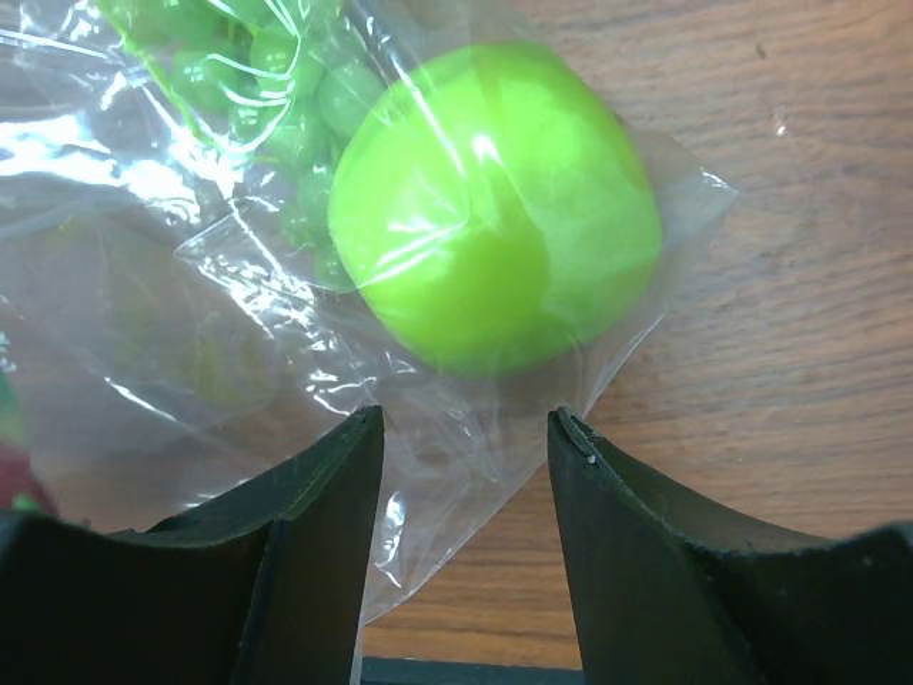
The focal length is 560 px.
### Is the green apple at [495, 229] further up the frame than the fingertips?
yes

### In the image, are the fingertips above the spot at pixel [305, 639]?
yes

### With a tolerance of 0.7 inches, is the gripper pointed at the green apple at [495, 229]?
no

